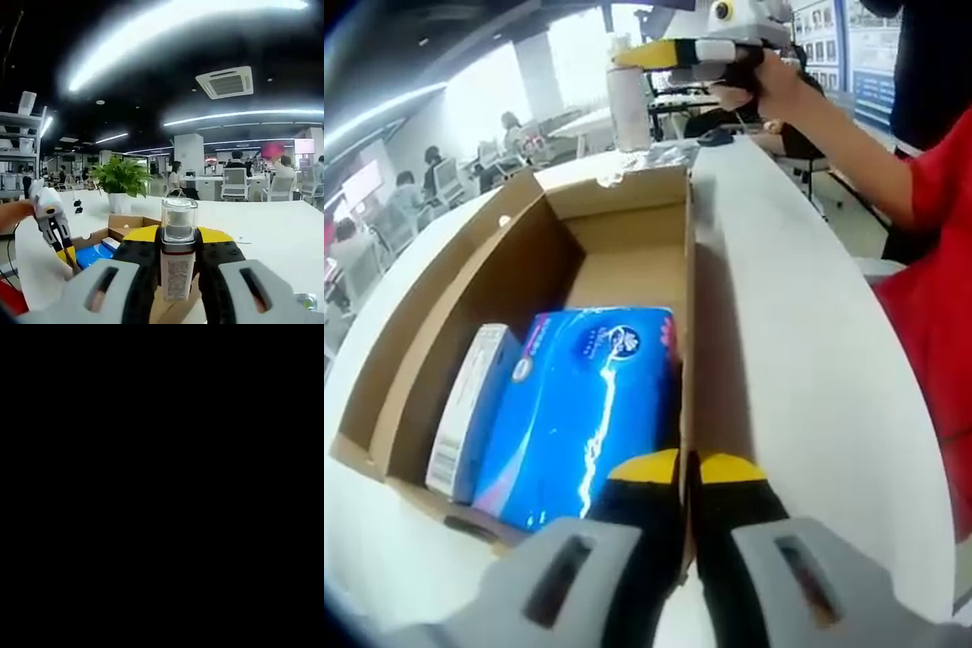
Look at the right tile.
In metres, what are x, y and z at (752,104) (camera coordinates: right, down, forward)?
(0.105, -0.240, 0.227)

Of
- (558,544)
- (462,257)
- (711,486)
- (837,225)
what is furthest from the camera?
(837,225)

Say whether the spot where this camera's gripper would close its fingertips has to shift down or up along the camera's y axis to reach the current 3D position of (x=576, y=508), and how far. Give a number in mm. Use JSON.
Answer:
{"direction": "down", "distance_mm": 25}

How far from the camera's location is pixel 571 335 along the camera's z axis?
0.165m

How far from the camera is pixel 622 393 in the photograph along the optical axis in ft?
0.442

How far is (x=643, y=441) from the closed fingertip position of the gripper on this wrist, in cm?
1.3

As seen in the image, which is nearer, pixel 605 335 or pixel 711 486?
pixel 711 486

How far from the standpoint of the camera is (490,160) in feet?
10.677

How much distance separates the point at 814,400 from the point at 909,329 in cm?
15.2

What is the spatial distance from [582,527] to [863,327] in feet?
0.801

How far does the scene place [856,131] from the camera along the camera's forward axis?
207 millimetres

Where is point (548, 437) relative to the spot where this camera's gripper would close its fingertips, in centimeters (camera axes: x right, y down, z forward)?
(-6.0, 0.2, 0.3)

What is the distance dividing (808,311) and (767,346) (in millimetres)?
54

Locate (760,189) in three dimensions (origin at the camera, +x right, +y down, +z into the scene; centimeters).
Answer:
(16.6, -20.6, 37.6)

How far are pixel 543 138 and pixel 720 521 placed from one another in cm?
472.8

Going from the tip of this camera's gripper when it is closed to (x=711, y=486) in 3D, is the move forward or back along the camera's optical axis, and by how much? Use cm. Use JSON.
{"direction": "back", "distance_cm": 4.2}

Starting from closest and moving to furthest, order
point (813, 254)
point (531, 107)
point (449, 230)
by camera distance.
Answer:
point (813, 254) < point (449, 230) < point (531, 107)

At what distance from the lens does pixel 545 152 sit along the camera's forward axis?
3.544 metres

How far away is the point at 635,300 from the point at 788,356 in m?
0.140

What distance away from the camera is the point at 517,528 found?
97mm

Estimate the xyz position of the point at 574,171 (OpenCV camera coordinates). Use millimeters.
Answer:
(-194, -382, 635)

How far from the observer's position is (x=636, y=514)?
68 mm

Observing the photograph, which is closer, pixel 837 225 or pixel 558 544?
pixel 558 544

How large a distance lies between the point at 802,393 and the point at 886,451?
78 millimetres

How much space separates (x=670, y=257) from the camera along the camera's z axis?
0.285 m

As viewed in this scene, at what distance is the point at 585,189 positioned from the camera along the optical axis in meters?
0.268

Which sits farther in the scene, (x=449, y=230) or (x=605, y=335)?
(x=449, y=230)
